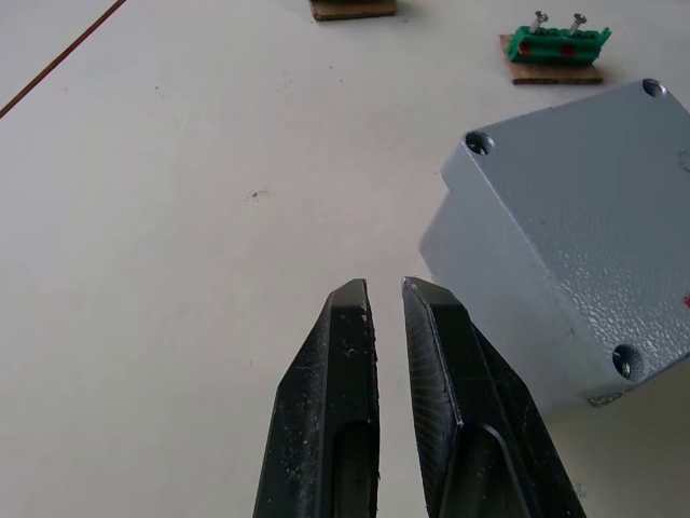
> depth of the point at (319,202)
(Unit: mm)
The camera sees the point at (319,202) at a depth of 163 mm.
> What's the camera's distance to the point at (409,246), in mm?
The point at (409,246) lies at roughly 159 mm from the camera.
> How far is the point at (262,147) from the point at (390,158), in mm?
From the point at (262,147) to the point at (390,158) it is 53 mm.
